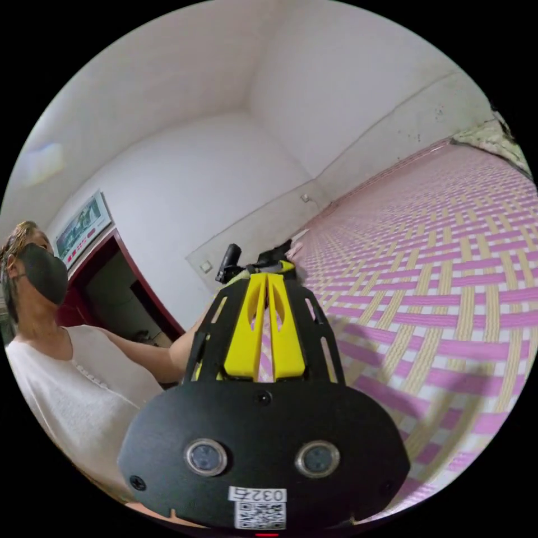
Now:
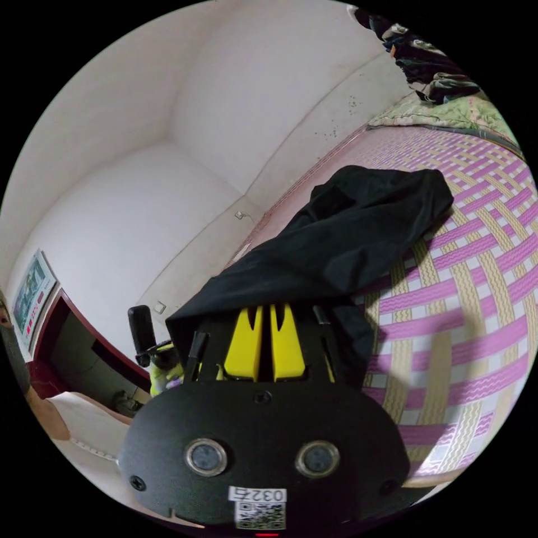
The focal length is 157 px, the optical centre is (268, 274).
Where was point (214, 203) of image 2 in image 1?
[282, 180]
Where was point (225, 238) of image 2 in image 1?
[286, 217]
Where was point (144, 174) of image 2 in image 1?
[216, 139]
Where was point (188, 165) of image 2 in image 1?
[262, 137]
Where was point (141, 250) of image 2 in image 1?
[202, 210]
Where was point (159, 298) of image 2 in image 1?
[209, 258]
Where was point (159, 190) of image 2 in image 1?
[230, 157]
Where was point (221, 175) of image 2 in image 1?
[294, 153]
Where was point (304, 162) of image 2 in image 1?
[382, 159]
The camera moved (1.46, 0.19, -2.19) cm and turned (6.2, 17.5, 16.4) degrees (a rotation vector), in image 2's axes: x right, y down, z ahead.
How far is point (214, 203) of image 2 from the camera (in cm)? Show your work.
In image 1: (282, 180)
Lens distortion: too large to triangulate
Estimated depth ≈ 195.0 cm
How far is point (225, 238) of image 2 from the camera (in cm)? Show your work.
In image 1: (286, 217)
Lens distortion: small
Corrected for the turn = (286, 217) rotated by (-6.2, -17.5, -16.4) degrees = (224, 238)
Parallax in x = 224 − 225 = -1 px, too small to triangulate
Estimated depth ≈ 191.2 cm
